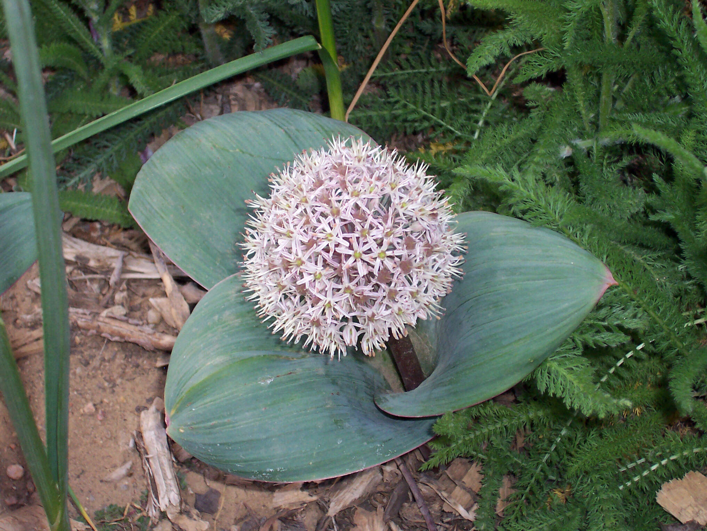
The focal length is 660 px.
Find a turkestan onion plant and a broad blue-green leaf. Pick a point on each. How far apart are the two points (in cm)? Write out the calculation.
Turkestan onion plant: at (338, 293), depth ~ 23.3 cm
Broad blue-green leaf: at (275, 401), depth ~ 24.0 cm
Difference in the image plane ~ 4.5 cm
Depth difference = 24.0 - 23.3 = 0.7 cm
Total distance = sqrt(difference in the image plane**2 + depth difference**2) = sqrt(4.5**2 + 0.7**2) = 4.6 cm
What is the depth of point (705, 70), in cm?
29.6
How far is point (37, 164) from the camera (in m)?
0.17
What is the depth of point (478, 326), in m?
0.25
